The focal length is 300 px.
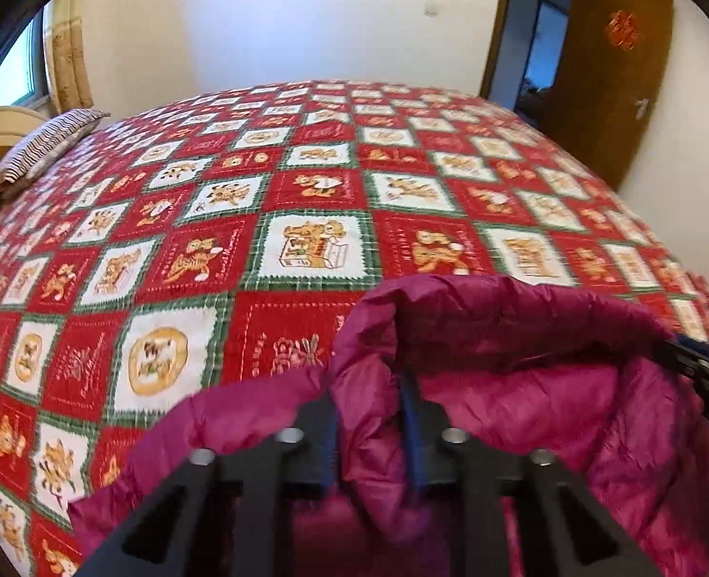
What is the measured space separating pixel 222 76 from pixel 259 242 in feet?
6.02

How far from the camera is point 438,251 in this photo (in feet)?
0.75

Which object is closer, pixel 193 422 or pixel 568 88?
pixel 193 422

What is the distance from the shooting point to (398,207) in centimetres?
26.9

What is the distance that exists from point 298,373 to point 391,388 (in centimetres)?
4.5

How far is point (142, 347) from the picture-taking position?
16.0 centimetres

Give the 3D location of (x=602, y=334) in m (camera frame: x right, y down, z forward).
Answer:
(0.154, 0.027, 0.134)

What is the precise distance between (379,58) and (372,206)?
1778 millimetres

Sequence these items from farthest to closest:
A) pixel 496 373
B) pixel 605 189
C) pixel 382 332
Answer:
1. pixel 605 189
2. pixel 496 373
3. pixel 382 332

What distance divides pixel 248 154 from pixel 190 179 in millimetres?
88

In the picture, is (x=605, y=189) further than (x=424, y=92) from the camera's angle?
No

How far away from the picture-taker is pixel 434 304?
0.12 meters

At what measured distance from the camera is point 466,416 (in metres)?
0.12

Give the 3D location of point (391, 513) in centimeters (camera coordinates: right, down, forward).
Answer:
(1.0, 6.8, 7.0)

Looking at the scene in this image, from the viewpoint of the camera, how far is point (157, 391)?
142 millimetres

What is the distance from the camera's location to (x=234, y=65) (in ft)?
4.25

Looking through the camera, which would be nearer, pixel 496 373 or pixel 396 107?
pixel 496 373

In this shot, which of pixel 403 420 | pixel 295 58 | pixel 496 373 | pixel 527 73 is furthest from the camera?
pixel 527 73

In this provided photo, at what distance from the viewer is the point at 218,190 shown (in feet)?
0.95

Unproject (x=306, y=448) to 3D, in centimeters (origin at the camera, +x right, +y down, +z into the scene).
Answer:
(-1.3, 4.3, 7.1)

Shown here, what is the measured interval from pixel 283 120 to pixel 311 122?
0.06 meters

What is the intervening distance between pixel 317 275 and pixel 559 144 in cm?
264.4

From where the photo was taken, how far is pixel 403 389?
100mm
